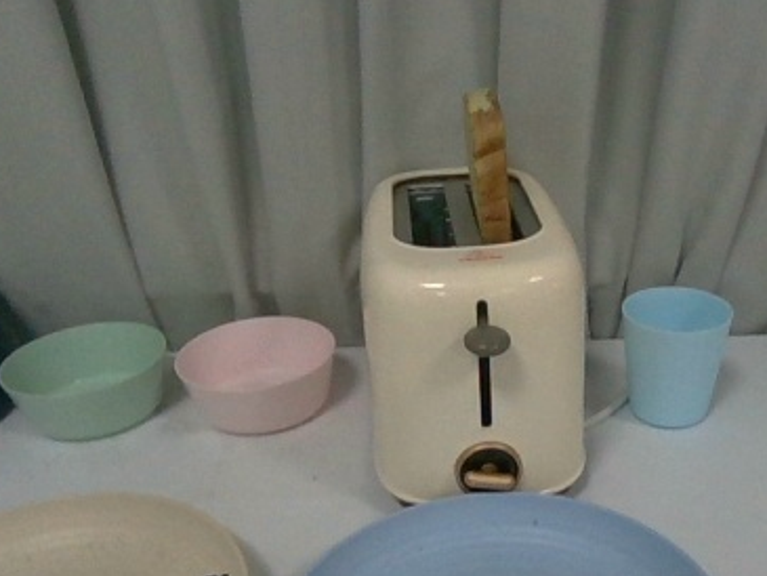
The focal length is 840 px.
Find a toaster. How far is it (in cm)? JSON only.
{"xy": [475, 324], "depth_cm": 44.8}
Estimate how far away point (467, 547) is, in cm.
48.1
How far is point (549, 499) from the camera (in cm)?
48.9
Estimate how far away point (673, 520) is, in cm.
51.8
